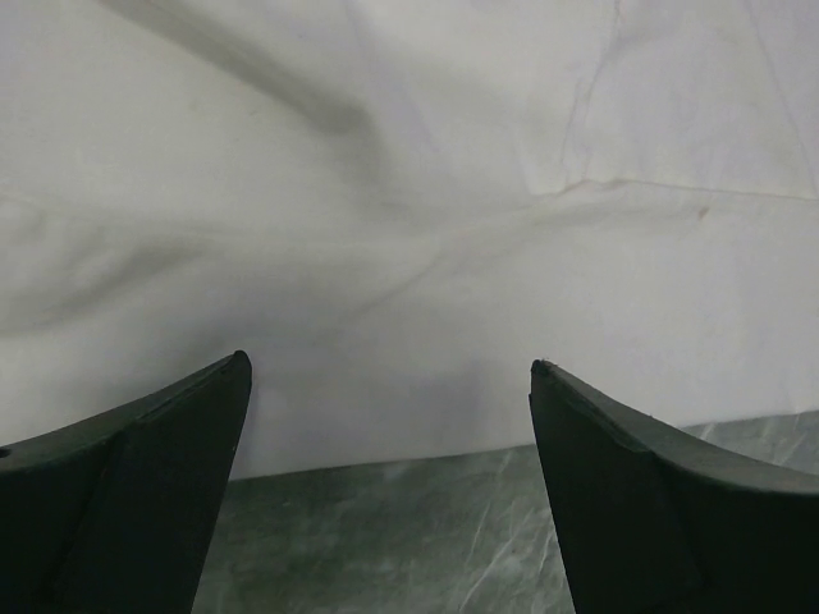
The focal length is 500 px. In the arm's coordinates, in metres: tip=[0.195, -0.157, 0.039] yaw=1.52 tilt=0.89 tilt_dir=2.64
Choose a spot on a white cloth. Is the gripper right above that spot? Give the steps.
White cloth: pixel (399, 198)
Where the gripper would land: (351, 352)
Gap right in the image: about 0.017 m
Gap up in the image: about 0.054 m
Image right, in the arm's axes = (cos(yaw), sin(yaw)) = (cos(1.52), sin(1.52)) = (0.051, 0.999)
Image up, in the arm's axes = (-sin(yaw), cos(yaw)) = (-0.999, 0.051)
Move = gap right * image right + gap up * image up = 0.017 * (0.051, 0.999) + 0.054 * (-0.999, 0.051) = (-0.053, 0.020) m
New position = tip + move = (0.195, -0.157) + (-0.053, 0.020) = (0.142, -0.137) m
Length of the move = sqrt((-0.053)^2 + 0.020^2) = 0.057 m
Lined up (within 0.02 m)? 0.057 >= 0.02, so no
